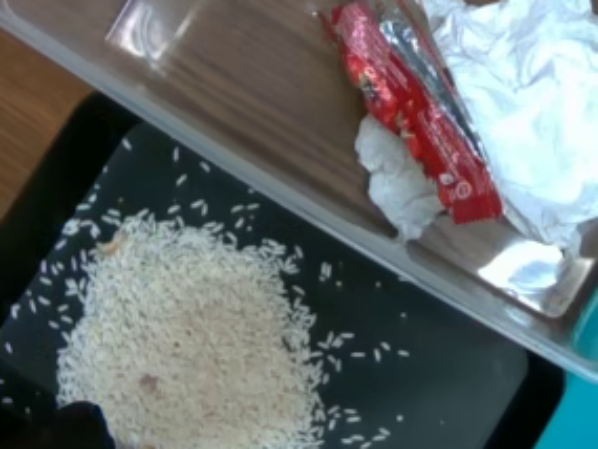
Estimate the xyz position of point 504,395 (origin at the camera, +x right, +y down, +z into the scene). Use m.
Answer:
(0.109, 0.091, 0.352)

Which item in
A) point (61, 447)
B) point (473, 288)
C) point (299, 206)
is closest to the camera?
point (61, 447)

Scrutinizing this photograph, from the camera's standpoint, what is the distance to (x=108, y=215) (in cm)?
38.4

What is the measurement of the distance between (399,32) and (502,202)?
94 mm

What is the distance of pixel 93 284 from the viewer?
384 mm

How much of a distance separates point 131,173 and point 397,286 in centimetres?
15.2

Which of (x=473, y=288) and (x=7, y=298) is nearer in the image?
(x=473, y=288)

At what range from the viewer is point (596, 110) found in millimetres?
322

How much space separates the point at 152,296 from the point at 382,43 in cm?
17.8

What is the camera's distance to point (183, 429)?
37.4cm

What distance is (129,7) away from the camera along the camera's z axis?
385 mm

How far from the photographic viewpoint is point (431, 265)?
13.52 inches

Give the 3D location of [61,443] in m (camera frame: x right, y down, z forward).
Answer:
(-0.028, 0.027, 0.092)

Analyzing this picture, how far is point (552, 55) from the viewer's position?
1.055ft

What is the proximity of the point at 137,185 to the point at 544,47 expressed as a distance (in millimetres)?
223

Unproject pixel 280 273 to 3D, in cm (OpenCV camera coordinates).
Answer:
(-0.8, 2.6, 37.0)

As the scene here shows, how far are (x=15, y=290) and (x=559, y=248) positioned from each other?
282mm

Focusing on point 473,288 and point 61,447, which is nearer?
point 61,447

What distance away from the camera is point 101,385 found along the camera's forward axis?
0.381 m

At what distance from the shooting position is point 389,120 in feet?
1.073

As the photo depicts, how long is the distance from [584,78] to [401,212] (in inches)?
4.53

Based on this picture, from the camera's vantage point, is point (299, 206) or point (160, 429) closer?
point (299, 206)

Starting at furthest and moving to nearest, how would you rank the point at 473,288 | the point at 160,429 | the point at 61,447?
the point at 160,429
the point at 473,288
the point at 61,447
